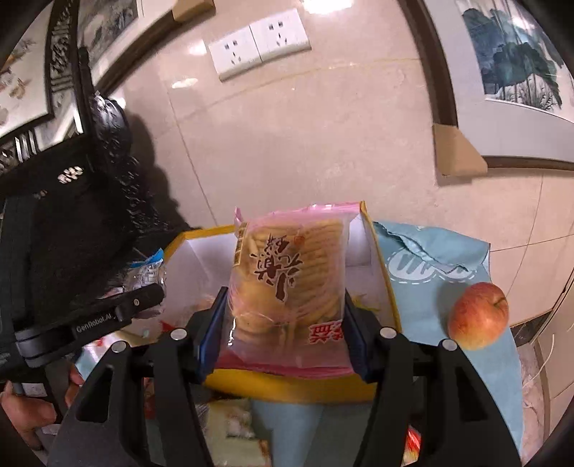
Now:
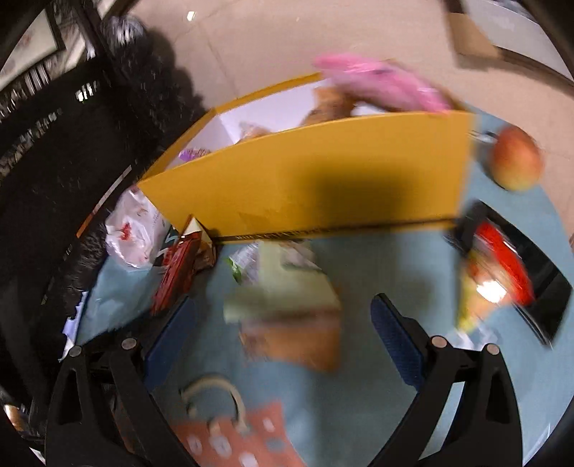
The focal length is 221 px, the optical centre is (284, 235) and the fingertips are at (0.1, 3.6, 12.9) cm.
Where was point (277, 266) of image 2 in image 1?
[222, 436]
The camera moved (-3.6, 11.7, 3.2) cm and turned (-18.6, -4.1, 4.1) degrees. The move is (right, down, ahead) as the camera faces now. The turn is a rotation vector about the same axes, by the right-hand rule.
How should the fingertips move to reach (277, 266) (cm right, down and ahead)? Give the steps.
Same point in image 1: (222, 436)
Lens distortion: too large to triangulate
Estimated depth ~ 15.2 cm
Right of the camera = (x - centre x) * depth / focal length = (277 - 284) * 15.2 / 221 = -0.5 cm
Down from the camera = (y - centre y) * depth / focal length = (266 - 235) * 15.2 / 221 = 2.1 cm
From the fingertips = (right, down, depth) - fingertips = (-0.5, 2.1, 15.2) - (0.1, 3.6, 12.9) = (-0.6, -1.5, 2.3) cm
Is that point where the fingertips would close? no
